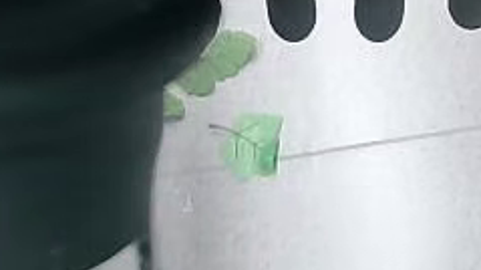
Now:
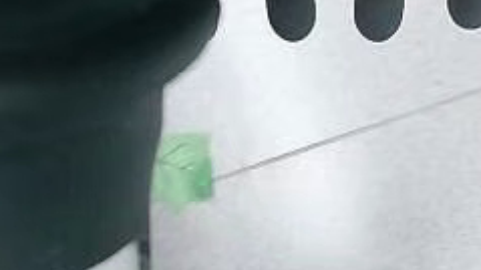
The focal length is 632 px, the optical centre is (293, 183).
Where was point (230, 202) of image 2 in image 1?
[286, 182]
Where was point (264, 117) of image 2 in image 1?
[332, 113]
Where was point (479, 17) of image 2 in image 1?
on the gripper
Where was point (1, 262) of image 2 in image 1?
on the gripper
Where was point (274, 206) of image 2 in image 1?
[325, 192]
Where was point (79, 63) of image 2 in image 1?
on the gripper
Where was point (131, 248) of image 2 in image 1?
on the gripper
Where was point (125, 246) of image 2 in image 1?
on the gripper
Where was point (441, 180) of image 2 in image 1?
out of view
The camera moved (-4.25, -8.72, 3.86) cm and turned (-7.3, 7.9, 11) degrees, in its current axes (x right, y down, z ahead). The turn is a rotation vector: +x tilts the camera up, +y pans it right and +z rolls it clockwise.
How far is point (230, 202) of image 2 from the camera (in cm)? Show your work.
Same point in image 1: (286, 182)
Lens distortion: small
Corrected for the turn = (286, 182) rotated by (7.3, -7.9, -11) degrees = (190, 111)
Disparity in y = 111 - 202 = -91 px
Pixels from centre = 111 - 183 = -72 px
Depth = (focal length * move down - pixels from centre * move ahead) / disparity = (632 * (-8.72) - (-72) * 3.86) / (-91) = (-5511.04 - (-277.92)) / (-91) = -5233.12 / (-91) = 57.5 cm
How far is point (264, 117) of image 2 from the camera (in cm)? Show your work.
Same point in image 1: (332, 113)
Lens distortion: small
Corrected for the turn = (332, 113) rotated by (7.3, -7.9, -11) degrees = (223, 32)
Disparity in y = 32 - 117 = -85 px
Pixels from centre = 32 - 183 = -151 px
Depth = (focal length * move down - pixels from centre * move ahead) / disparity = (632 * (-8.72) - (-151) * 3.86) / (-85) = (-5511.04 - (-582.86)) / (-85) = -4928.18 / (-85) = 58.0 cm
